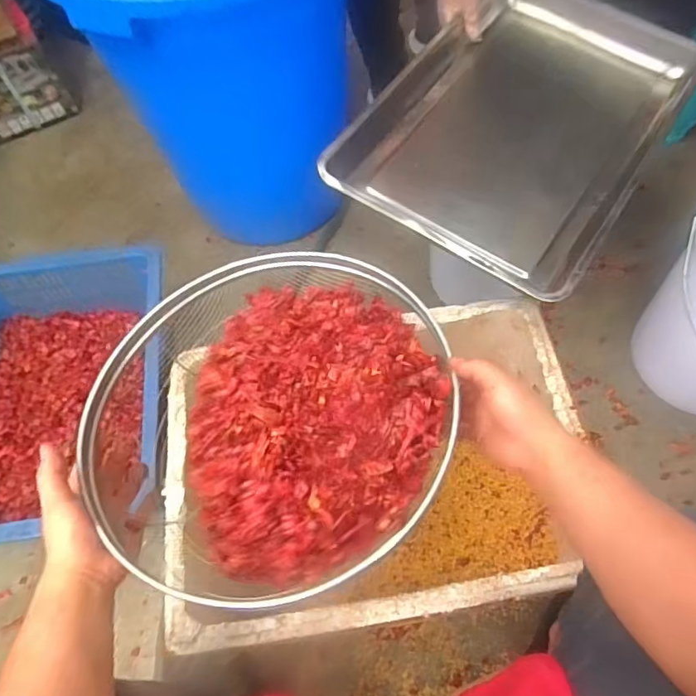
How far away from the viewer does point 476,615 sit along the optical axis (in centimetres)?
80.9

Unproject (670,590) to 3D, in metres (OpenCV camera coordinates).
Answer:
(0.223, 0.168, 0.309)

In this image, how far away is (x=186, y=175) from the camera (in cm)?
111.8

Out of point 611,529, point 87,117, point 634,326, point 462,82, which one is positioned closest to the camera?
point 611,529

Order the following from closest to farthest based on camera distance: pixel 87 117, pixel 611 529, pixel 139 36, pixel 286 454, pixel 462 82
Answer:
pixel 611 529 → pixel 286 454 → pixel 139 36 → pixel 462 82 → pixel 87 117

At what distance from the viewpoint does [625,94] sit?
2.735 feet

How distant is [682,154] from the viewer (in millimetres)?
1274

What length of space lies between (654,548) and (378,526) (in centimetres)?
22.6

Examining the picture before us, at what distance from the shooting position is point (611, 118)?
808mm

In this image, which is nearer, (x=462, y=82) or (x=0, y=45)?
(x=462, y=82)

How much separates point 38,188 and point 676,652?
64.40 inches

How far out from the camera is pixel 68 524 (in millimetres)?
443

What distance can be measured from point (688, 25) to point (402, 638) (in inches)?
55.33

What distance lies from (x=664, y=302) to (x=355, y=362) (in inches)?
26.21

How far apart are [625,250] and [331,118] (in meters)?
0.763

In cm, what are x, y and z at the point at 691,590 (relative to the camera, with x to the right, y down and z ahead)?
(23.0, 16.3, 29.9)

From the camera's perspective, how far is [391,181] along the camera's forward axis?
0.775 m

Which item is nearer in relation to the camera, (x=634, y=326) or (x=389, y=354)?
(x=389, y=354)

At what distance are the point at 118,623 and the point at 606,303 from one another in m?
1.154

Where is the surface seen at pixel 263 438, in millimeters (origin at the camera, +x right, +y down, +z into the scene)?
(-84, 95, 505)

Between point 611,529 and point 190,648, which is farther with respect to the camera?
point 190,648

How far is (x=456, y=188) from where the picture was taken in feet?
2.549

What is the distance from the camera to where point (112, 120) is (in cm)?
152.7
